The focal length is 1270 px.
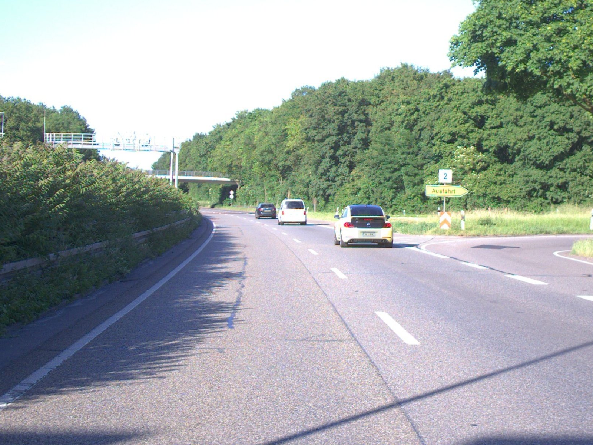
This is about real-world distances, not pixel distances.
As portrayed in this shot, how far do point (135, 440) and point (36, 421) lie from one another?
1058 mm

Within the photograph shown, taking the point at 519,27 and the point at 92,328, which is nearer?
the point at 92,328

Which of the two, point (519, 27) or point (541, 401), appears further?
point (519, 27)

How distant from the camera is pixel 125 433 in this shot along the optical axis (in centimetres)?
854

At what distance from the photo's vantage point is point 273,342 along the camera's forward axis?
1422 centimetres

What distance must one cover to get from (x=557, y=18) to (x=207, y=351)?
3142 cm

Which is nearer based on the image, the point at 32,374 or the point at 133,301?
the point at 32,374

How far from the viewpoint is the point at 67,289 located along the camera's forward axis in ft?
58.6

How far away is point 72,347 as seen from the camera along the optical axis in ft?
44.8

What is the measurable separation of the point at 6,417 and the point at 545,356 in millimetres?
6096

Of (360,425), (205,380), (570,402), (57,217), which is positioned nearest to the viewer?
(360,425)

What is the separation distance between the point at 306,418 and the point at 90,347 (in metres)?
5.04

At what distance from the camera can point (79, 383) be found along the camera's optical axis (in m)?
10.9

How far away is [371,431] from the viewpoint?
28.5 ft

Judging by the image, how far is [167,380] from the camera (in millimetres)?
11162

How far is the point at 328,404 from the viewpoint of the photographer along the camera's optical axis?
32.2ft

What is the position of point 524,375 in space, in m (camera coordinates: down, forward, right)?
(1.39, 11.59, 2.09)

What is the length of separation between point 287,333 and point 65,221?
4338 millimetres

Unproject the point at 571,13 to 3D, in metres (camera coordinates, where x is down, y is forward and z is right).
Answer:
(-6.77, 41.39, 8.99)

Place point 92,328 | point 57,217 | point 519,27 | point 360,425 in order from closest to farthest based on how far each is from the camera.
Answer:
point 360,425
point 92,328
point 57,217
point 519,27

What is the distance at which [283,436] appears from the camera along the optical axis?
8538 mm

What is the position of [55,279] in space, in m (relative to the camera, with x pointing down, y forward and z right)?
(0.79, 17.80, -3.37)

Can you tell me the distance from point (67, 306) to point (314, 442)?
33.4 ft
